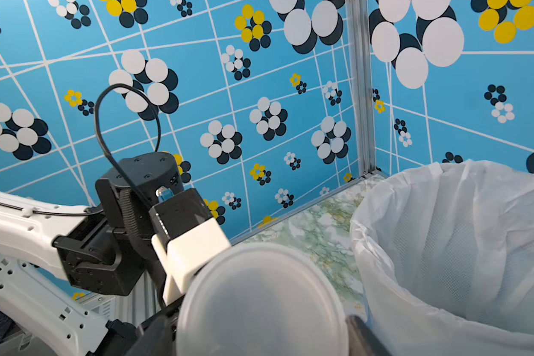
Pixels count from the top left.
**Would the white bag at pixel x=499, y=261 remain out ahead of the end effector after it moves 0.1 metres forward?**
Yes

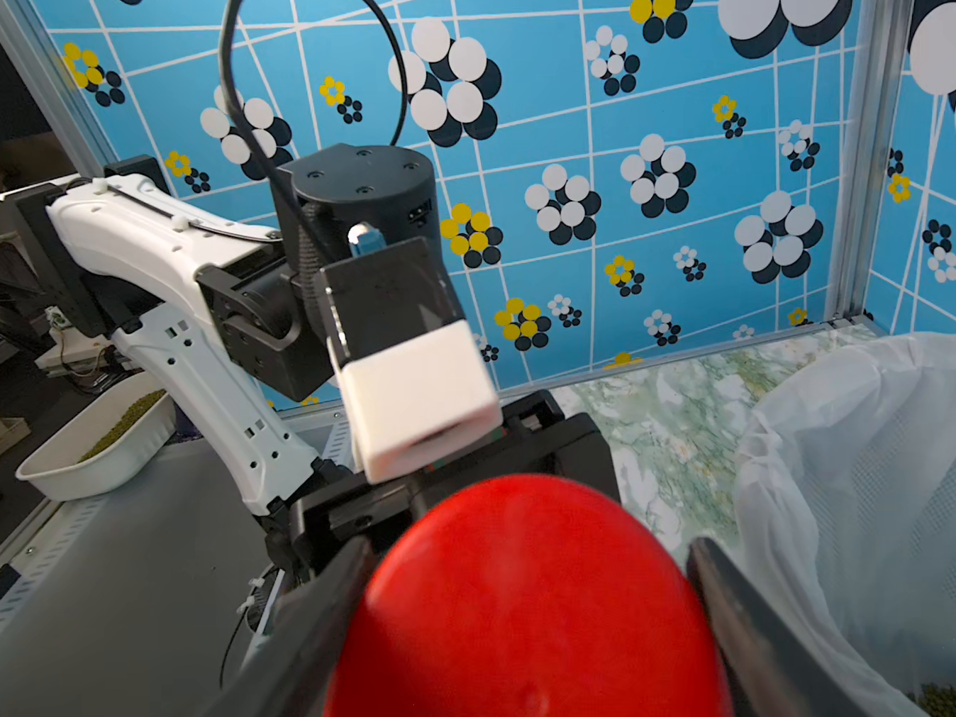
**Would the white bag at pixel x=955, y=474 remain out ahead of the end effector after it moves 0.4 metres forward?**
No

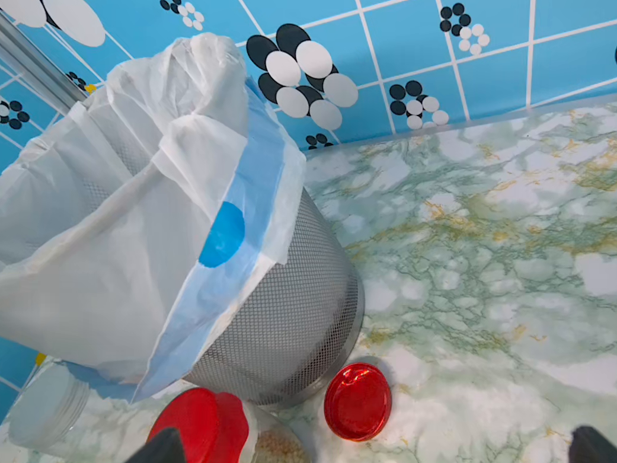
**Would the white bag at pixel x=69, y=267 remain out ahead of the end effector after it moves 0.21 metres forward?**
No

